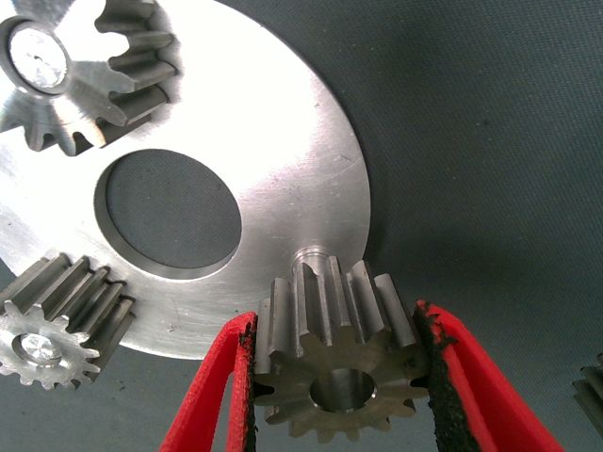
Depth comparison between pixel (448, 261) and pixel (25, 110): which is farther? Answer: pixel (448, 261)
Depth comparison between pixel (144, 108) and the plate located at (284, 180): which is farther? Answer: the plate located at (284, 180)
What's the z-distance of pixel (257, 197) from the camera? Answer: about 11.9 centimetres
Range to pixel (36, 212)? Answer: about 12.3 centimetres
